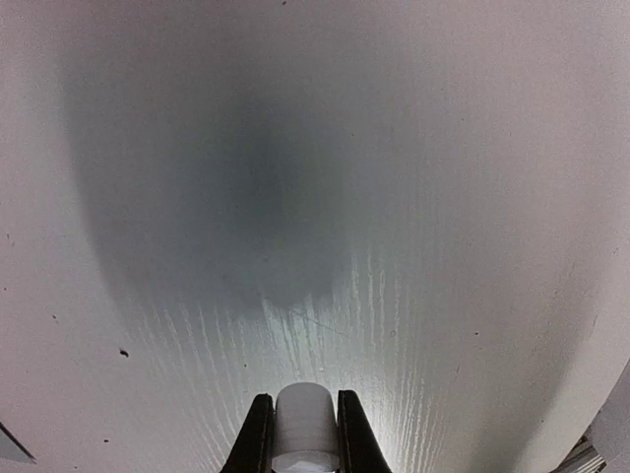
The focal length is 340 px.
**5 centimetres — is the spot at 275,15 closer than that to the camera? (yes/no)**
No.

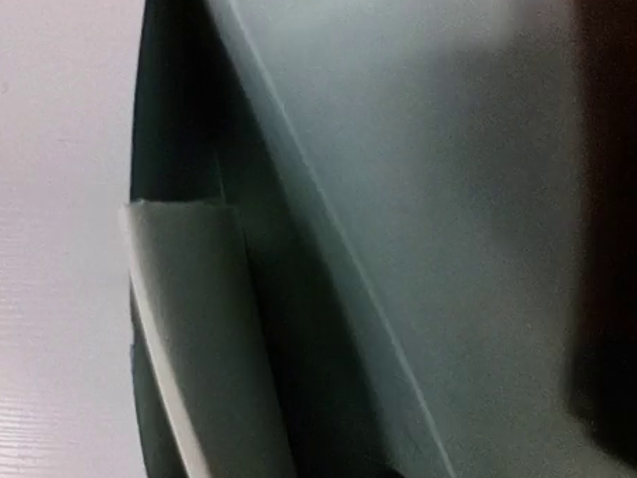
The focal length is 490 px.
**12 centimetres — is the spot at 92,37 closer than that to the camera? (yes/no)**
No.

